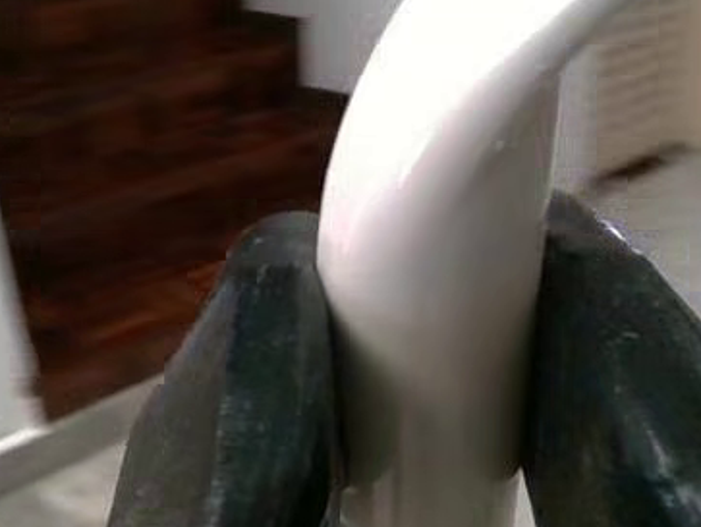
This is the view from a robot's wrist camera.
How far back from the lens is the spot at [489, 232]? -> 6.4 cm
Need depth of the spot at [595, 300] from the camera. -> 6.8 cm
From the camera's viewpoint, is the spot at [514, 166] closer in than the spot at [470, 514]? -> yes
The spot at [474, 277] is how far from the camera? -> 6.6 cm
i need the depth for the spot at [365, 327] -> 7.0 cm
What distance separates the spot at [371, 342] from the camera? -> 7.1 cm
